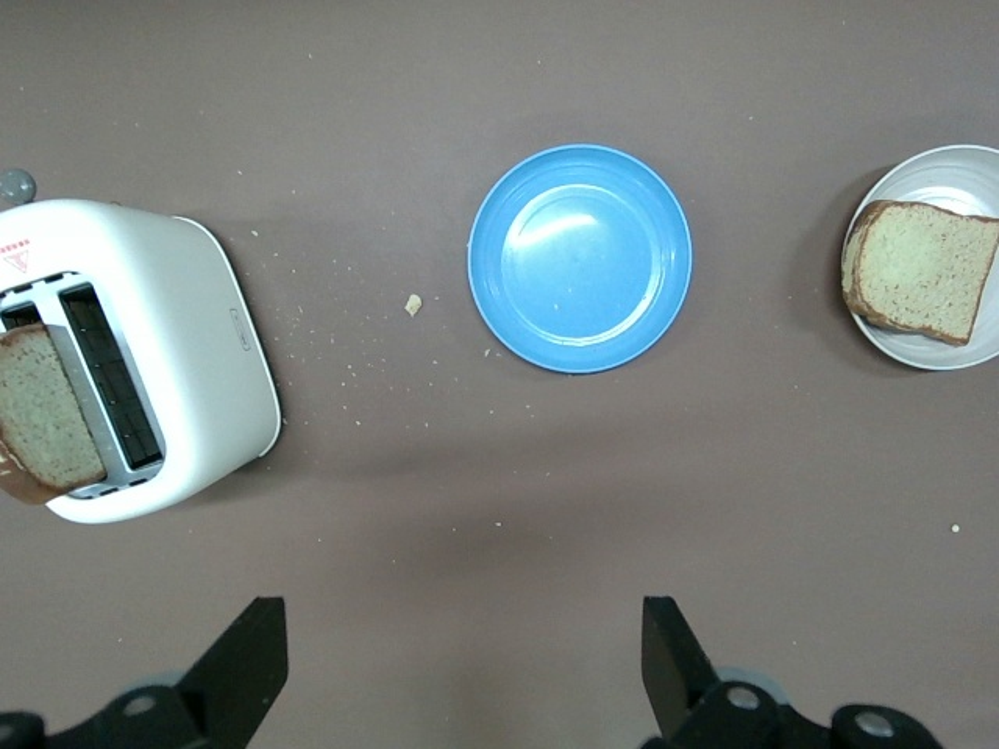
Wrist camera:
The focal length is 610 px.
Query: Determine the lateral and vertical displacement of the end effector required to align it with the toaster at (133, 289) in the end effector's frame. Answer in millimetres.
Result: 238 millimetres to the left, then 103 millimetres up
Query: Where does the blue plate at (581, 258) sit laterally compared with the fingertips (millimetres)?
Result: 79 millimetres to the right
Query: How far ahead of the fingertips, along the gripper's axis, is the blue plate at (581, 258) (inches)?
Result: 15.6 inches
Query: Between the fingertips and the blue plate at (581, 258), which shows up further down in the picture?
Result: the fingertips
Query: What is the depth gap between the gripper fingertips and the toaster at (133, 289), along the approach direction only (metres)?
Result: 0.246 metres
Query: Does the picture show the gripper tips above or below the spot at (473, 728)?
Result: above
